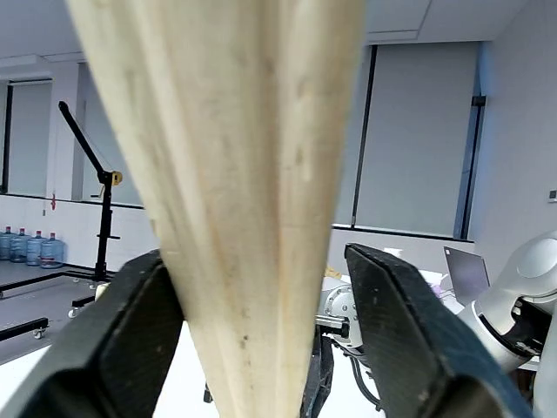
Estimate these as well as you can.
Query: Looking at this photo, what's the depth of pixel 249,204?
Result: 5.6 cm.
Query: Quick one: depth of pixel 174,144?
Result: 5.2 cm.
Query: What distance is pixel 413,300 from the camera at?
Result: 6.1 cm.
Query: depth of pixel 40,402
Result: 4.3 cm.
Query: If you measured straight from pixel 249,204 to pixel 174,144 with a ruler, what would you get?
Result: 1.8 cm.
